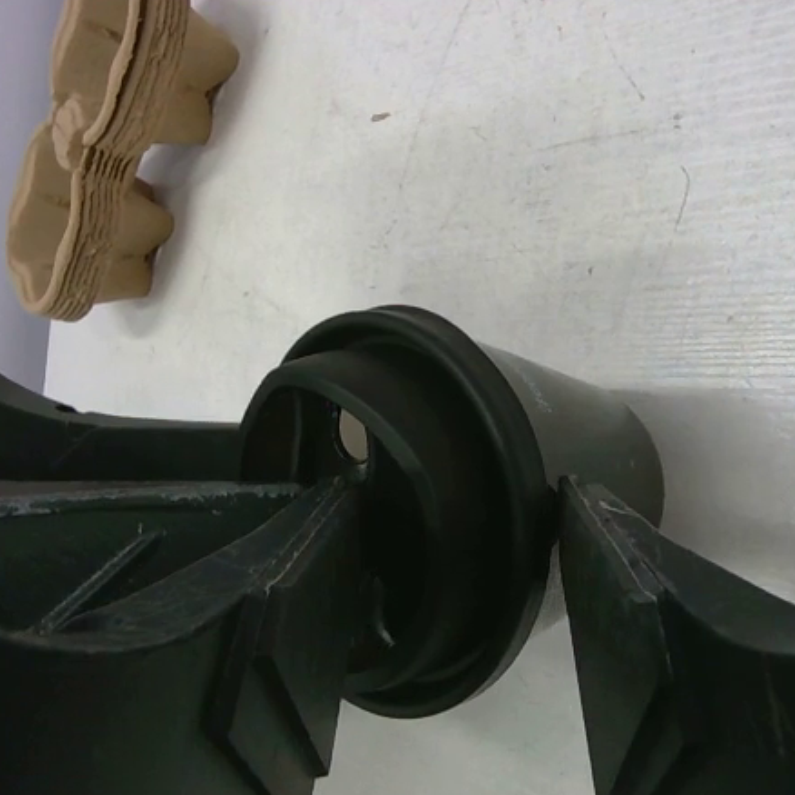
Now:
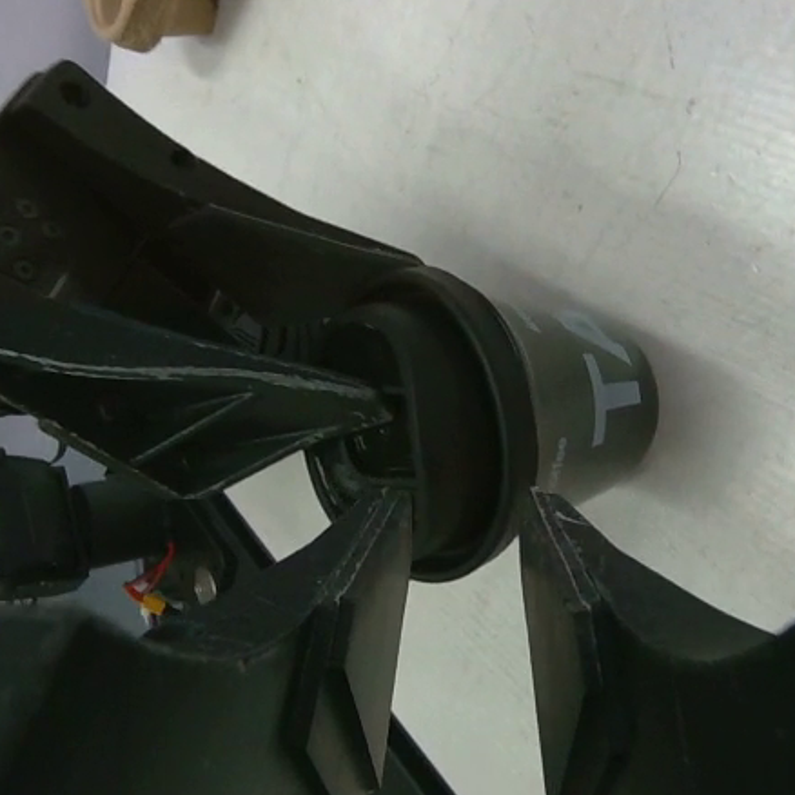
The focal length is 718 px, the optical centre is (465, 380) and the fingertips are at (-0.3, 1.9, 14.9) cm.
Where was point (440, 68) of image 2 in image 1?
[394, 213]
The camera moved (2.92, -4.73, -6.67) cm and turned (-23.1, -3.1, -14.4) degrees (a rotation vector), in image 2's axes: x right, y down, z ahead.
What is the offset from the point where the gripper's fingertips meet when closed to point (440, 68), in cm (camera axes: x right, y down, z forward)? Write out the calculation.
Same point in image 1: (394, 213)
Lens distortion: small
With the camera's turn undone = (394, 213) rotated by (23.1, 3.1, 14.4) degrees = (517, -152)
Parallax in y = -152 − 68 = -220 px
Pixels from centre = -152 − 380 = -532 px
Depth = (focal length × move down − pixels from centre × move ahead) ÷ parallax = (718 × (-4.73) − (-532) × (-6.67)) ÷ (-220) = (-3396.14 − 3548.44) ÷ (-220) = -6944.58 ÷ (-220) = 31.6 cm
Right of the camera ≈ -1.1 cm
Down from the camera ≈ -13.9 cm
From the fingertips = (right, down, depth) − fingertips = (-1.1, -13.9, 31.6) − (-0.3, 1.9, 14.9) = (-0.8, -15.8, 16.7) cm
If I closed now, would that point be between the fingertips? no
